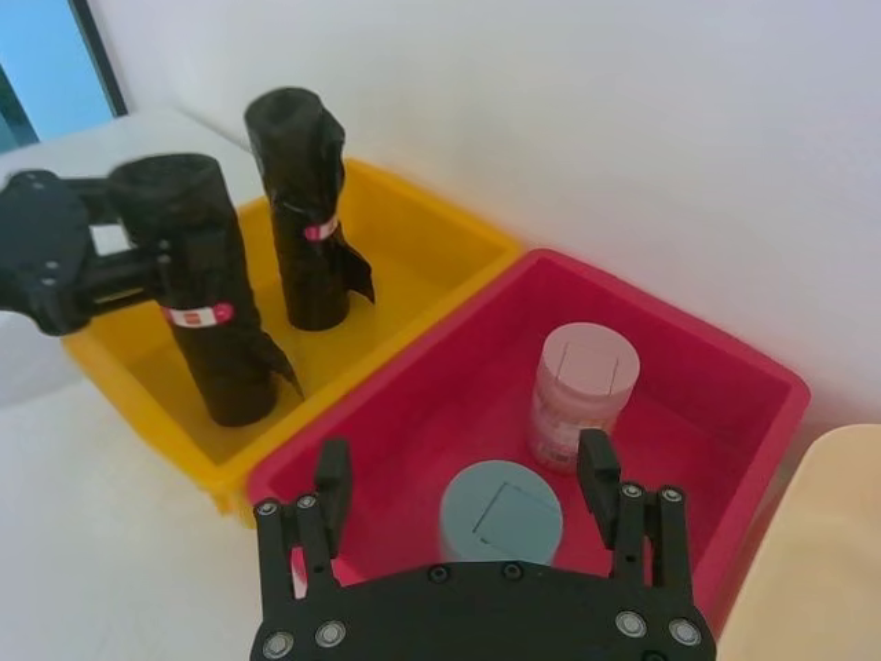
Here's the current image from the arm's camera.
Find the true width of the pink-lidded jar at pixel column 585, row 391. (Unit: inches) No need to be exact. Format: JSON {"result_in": 2}
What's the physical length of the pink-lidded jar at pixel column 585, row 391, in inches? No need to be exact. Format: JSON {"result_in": 3}
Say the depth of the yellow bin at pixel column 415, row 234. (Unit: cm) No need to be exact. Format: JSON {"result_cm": 41}
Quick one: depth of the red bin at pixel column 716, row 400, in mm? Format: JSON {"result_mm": 318}
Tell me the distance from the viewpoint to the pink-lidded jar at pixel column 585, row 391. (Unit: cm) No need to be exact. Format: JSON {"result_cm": 26}
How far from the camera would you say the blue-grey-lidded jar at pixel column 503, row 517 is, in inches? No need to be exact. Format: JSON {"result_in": 8}
